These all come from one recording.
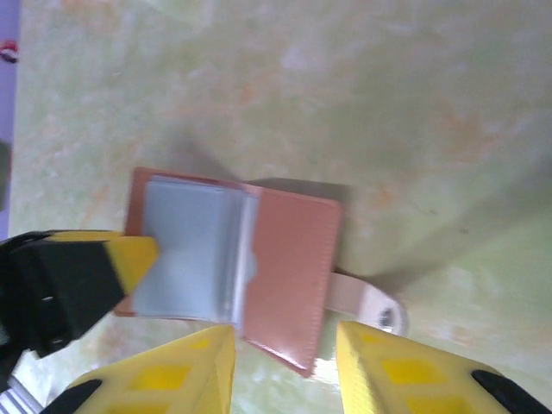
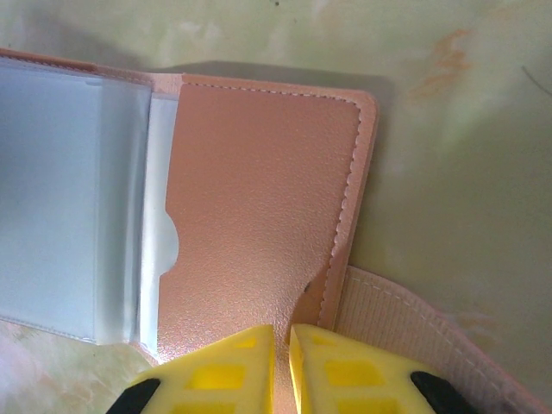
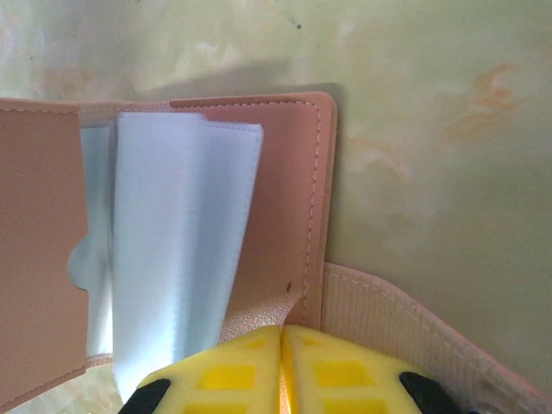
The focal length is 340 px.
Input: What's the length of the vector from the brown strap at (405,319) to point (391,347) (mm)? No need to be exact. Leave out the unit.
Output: 8
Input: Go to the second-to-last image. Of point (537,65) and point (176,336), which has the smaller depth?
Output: point (537,65)
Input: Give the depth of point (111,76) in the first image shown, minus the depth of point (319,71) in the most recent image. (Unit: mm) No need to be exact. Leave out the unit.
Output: 258
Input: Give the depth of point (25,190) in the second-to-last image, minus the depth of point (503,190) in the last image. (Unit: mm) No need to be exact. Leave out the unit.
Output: 57
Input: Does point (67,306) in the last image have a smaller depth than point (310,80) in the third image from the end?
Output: yes
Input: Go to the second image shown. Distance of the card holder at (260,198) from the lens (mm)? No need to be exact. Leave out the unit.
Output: 89
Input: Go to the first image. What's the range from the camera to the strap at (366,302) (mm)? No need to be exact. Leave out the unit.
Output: 187
